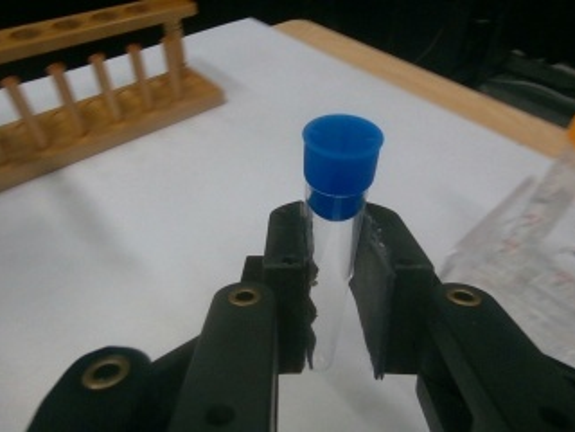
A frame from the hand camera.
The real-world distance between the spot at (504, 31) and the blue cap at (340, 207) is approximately sixty-eight inches.
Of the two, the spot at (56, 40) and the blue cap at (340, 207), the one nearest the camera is the blue cap at (340, 207).
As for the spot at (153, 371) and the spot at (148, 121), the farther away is the spot at (148, 121).
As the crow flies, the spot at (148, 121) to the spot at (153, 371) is thirteen inches.
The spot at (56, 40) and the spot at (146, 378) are thirteen inches apart.
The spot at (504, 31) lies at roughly fifty-six inches from the camera.
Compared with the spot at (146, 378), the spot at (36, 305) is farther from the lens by seven inches.
